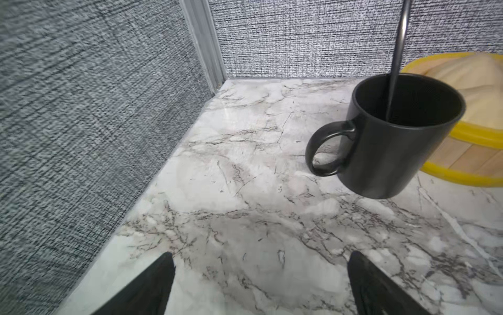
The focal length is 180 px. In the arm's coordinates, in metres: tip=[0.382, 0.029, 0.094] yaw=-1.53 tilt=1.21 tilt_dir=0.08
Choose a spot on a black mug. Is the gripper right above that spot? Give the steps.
Black mug: at (385, 150)
Spot straight below the gripper: (269, 288)
Error right in the picture ≈ 0.108 m
Error up in the picture ≈ 0.078 m
Picture right, in the arm's axes = (cos(yaw), sin(yaw)) = (cos(-1.53), sin(-1.53)) = (0.041, -0.999)
Picture up, in the arm's axes = (-sin(yaw), cos(yaw)) = (0.999, 0.041)
Move = error right * picture right + error up * picture up = 0.108 * (0.041, -0.999) + 0.078 * (0.999, 0.041) = (0.082, -0.105) m
New position = tip + move = (0.382, 0.029) + (0.082, -0.105) = (0.464, -0.076) m
Distance to move = sqrt(0.082^2 + (-0.105)^2) = 0.133 m
Lined up (within 0.02 m)? 0.133 >= 0.02, so no
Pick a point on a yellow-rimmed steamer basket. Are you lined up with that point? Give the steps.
Yellow-rimmed steamer basket: at (465, 161)
Spot straight below the gripper: (269, 288)
Error right in the picture ≈ 0.205 m
Error up in the picture ≈ 0.090 m
Picture right, in the arm's axes = (cos(yaw), sin(yaw)) = (cos(-1.53), sin(-1.53)) = (0.041, -0.999)
Picture up, in the arm's axes = (-sin(yaw), cos(yaw)) = (0.999, 0.041)
Move = error right * picture right + error up * picture up = 0.205 * (0.041, -0.999) + 0.090 * (0.999, 0.041) = (0.098, -0.201) m
New position = tip + move = (0.382, 0.029) + (0.098, -0.201) = (0.480, -0.172) m
Distance to move = sqrt(0.098^2 + (-0.201)^2) = 0.224 m
Lined up (within 0.02 m)? 0.224 >= 0.02, so no
